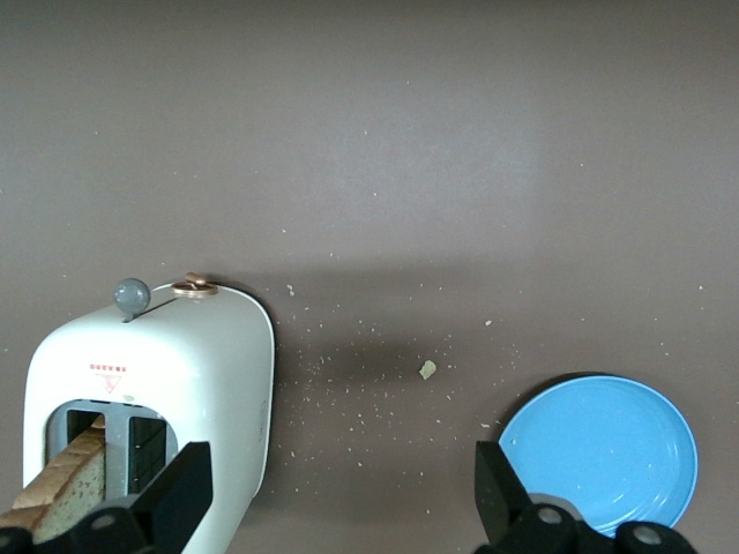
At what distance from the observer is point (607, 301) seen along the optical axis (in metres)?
0.43

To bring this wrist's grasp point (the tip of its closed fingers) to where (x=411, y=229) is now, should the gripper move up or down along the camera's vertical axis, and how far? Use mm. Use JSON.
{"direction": "up", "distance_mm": 112}

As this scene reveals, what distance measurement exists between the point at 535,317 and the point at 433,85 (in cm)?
23.9

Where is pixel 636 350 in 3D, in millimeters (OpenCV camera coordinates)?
(259, 67, 437)

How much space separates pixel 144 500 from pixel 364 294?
328 millimetres

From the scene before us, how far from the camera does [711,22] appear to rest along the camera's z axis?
391 mm

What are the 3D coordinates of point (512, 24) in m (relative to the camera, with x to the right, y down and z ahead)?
(0.124, -0.229, 0.396)

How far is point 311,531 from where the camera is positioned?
1.562 ft

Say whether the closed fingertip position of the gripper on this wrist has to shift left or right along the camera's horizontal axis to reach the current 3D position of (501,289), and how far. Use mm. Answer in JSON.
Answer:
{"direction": "right", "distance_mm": 134}

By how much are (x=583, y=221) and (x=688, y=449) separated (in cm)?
24.6

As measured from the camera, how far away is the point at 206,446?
0.485 feet

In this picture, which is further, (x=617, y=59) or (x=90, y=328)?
(x=617, y=59)

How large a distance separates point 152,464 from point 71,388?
0.278ft

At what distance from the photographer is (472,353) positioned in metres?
0.44

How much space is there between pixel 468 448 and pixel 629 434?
0.529ft

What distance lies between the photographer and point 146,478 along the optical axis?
321 mm

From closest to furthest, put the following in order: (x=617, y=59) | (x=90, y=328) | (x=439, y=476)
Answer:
(x=90, y=328)
(x=617, y=59)
(x=439, y=476)

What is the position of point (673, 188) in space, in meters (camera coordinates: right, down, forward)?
(0.280, -0.087, 0.413)

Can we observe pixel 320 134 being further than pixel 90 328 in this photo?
Yes

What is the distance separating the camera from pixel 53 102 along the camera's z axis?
416mm

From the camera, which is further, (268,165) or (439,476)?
(439,476)

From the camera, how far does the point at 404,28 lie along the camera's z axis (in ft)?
1.31

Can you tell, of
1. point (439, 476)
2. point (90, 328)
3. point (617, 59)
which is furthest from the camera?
point (439, 476)

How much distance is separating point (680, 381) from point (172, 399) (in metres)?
0.46

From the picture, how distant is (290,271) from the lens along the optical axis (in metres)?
0.43

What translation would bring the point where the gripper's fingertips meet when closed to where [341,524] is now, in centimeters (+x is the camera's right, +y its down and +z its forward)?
(-2.4, 19.7, 31.0)

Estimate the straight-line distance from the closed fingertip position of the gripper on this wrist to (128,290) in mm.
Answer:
205
